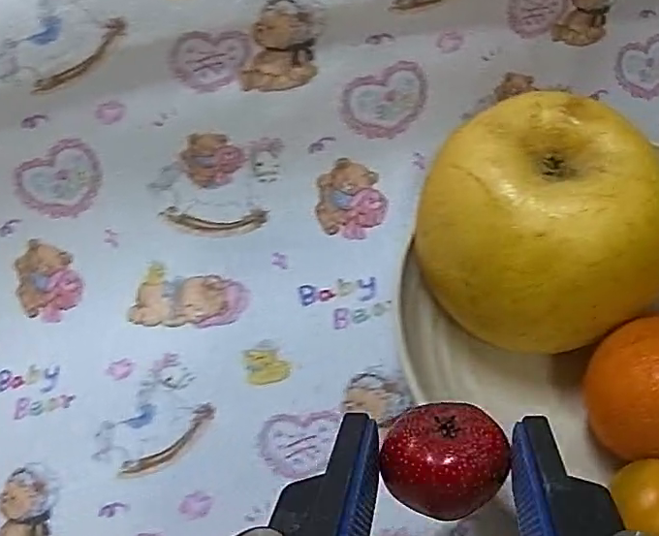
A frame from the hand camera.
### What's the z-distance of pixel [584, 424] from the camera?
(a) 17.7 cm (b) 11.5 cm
(a)

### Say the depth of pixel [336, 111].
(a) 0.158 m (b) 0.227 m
(b)

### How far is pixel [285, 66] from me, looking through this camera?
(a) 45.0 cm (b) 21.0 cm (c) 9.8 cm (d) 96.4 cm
(b)

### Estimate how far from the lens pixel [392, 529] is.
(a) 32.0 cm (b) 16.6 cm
(b)

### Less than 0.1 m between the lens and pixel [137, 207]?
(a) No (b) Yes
(a)

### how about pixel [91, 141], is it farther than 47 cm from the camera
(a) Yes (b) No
(b)

